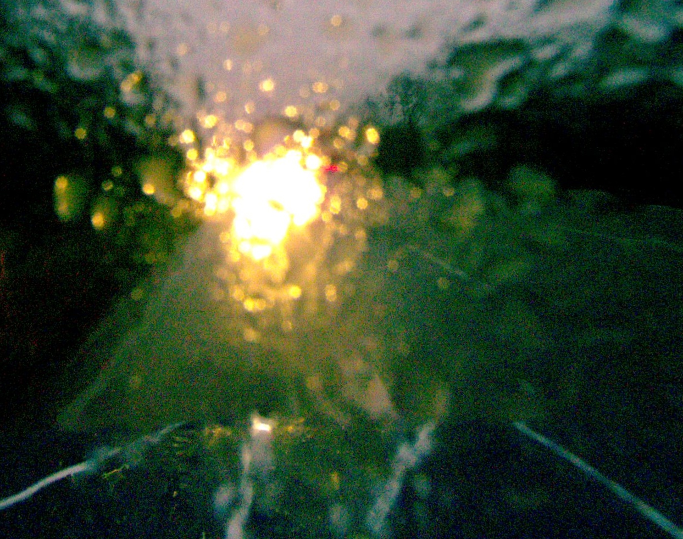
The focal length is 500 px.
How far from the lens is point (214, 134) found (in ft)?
10.0

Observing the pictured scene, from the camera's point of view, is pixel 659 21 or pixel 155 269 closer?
pixel 155 269

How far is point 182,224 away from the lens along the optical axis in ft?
45.3

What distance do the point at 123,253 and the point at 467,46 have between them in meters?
68.0

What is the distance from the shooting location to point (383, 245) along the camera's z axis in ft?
33.1

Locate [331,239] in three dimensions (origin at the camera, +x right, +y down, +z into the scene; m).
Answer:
(-0.26, -0.66, 10.94)

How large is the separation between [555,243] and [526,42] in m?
35.1

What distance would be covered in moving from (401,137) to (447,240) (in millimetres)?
44125

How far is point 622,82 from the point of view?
90.8 feet

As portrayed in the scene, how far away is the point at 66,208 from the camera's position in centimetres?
1695

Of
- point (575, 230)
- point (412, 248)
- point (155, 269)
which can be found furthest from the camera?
point (575, 230)

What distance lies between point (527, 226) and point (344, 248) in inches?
191

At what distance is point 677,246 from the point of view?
379 inches

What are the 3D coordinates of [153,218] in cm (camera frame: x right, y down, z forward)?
(-584, -150, 1487)

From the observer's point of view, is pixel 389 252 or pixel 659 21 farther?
pixel 659 21

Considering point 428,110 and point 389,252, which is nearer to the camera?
point 389,252

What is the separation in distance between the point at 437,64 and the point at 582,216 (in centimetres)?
5981

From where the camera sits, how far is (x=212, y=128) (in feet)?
10.0

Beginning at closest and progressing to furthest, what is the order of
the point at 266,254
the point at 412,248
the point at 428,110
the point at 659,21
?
the point at 266,254 < the point at 412,248 < the point at 659,21 < the point at 428,110

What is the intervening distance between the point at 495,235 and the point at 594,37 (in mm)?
24513

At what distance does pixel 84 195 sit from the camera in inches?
662

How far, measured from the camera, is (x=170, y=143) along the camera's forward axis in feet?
121

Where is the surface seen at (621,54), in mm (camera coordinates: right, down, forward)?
(16762, -13064, 31196)
